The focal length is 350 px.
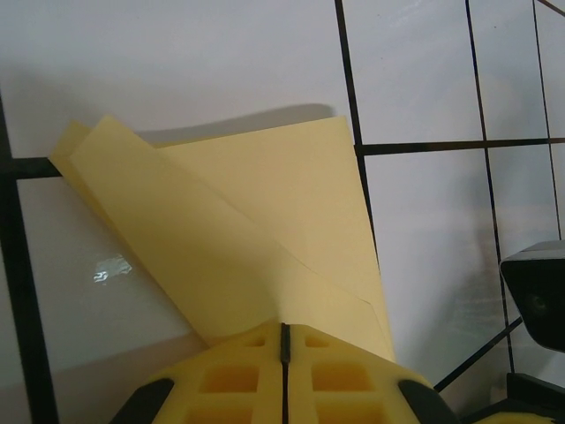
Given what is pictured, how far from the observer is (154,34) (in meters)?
0.082

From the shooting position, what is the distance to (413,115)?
144 mm

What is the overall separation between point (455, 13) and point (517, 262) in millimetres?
122

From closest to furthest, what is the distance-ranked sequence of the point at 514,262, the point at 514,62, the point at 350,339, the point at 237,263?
the point at 237,263 < the point at 350,339 < the point at 514,262 < the point at 514,62

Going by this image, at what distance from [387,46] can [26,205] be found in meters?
0.131

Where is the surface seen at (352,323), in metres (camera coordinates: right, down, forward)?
(0.023, 0.035, 0.112)

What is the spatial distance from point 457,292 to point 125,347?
0.140 meters

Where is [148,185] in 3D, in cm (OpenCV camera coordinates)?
(-3.0, -0.6, 7.8)

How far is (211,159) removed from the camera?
0.287 ft

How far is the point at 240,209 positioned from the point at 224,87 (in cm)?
3.3

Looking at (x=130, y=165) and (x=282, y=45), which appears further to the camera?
(x=282, y=45)

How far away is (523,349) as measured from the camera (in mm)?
196

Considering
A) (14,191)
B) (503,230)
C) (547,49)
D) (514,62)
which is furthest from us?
(547,49)

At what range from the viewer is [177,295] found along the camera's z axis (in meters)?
0.080

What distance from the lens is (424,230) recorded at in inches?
5.65

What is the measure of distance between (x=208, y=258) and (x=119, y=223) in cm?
2.1

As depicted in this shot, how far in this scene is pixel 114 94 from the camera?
76 mm

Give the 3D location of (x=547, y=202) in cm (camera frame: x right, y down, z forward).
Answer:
(17.9, -0.8, 23.2)

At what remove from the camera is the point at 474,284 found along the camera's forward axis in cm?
16.6

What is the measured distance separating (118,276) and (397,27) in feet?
0.453

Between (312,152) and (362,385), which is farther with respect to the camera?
(312,152)

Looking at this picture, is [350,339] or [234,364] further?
[350,339]

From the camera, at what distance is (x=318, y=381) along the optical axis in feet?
0.227
